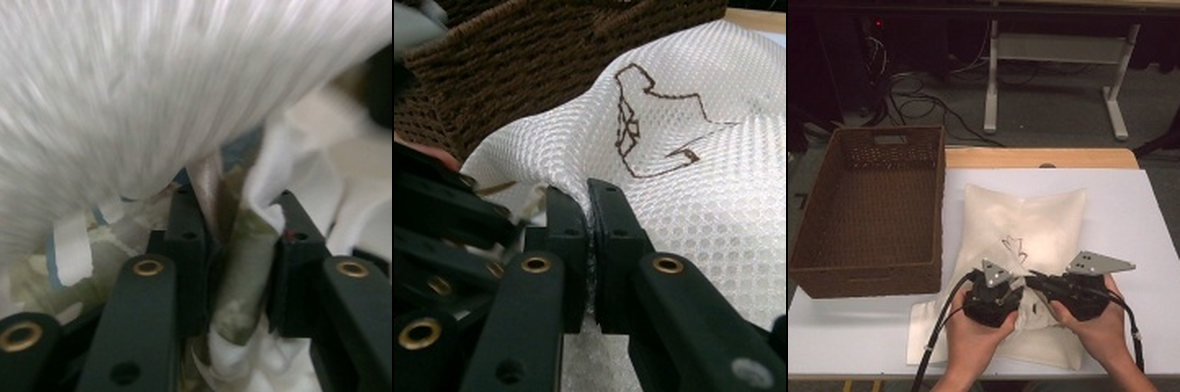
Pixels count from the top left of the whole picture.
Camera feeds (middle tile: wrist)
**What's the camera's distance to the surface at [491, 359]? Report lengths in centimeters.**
6.1

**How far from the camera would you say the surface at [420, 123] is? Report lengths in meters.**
0.278

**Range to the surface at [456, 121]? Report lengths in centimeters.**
24.1

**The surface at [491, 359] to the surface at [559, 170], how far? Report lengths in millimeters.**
80

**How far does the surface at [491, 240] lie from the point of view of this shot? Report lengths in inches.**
5.6

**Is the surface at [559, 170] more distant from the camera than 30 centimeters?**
Nope

